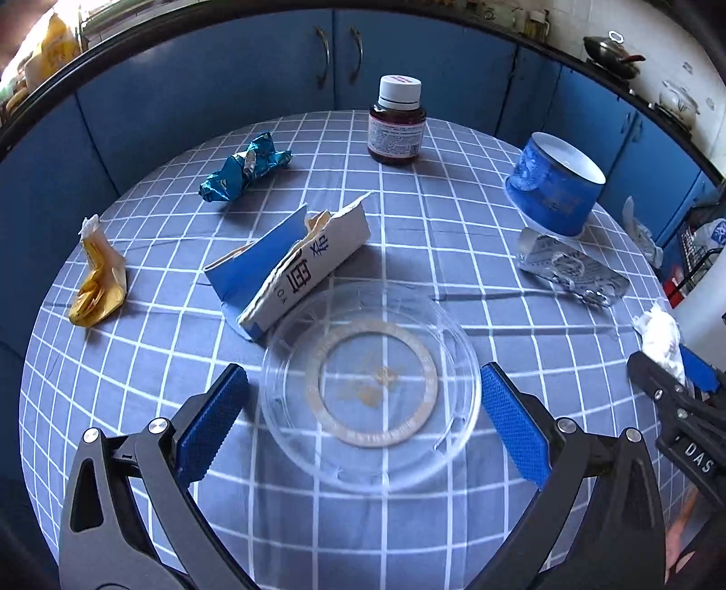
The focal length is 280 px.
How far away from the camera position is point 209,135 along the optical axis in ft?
0.99

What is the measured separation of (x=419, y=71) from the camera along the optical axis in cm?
44.8

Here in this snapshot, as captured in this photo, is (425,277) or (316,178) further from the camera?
(316,178)

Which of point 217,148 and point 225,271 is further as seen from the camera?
point 217,148

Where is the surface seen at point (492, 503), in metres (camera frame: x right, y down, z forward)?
(0.056, 0.090, 0.084)

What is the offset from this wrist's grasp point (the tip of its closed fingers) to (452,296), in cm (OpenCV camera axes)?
(4.7, -3.3, 1.1)

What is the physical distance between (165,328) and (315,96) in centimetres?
41.5

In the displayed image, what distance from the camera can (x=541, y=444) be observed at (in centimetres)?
5.9

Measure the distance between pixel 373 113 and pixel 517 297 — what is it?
0.531 ft

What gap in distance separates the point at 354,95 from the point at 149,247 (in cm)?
42.9

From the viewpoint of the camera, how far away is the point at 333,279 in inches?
5.65

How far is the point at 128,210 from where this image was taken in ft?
0.59

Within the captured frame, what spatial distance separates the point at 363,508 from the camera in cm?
8.6

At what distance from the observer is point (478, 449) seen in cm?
9.9

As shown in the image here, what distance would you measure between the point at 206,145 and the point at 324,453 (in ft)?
0.99

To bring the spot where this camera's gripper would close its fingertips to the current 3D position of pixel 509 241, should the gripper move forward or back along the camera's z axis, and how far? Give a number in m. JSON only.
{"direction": "forward", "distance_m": 0.036}

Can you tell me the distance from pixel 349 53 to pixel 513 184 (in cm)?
36.6

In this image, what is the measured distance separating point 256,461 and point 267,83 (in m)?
0.43

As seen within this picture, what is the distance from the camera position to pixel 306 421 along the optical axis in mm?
105

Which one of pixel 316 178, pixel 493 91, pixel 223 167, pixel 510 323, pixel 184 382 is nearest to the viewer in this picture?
pixel 184 382

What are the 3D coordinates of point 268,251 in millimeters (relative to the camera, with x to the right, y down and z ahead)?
(-44, -19, 127)

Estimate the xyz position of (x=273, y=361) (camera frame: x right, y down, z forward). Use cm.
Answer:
(-4.0, 3.1, 11.9)

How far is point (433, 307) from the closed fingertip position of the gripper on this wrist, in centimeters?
4.6

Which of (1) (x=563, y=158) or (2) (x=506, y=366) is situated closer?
(2) (x=506, y=366)

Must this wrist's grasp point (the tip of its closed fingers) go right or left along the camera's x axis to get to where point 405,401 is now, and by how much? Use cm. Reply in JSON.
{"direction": "right", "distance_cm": 1.9}

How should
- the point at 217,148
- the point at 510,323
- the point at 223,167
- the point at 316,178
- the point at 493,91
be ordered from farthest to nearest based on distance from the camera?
1. the point at 493,91
2. the point at 217,148
3. the point at 316,178
4. the point at 223,167
5. the point at 510,323

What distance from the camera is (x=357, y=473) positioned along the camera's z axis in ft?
0.31
